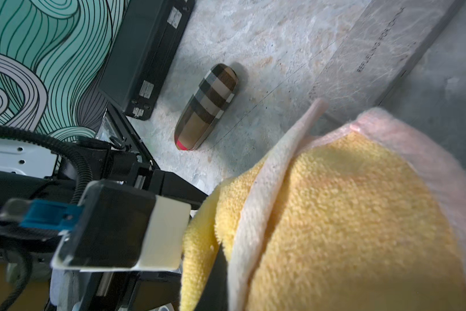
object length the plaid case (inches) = 6.3
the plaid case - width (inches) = 2.4
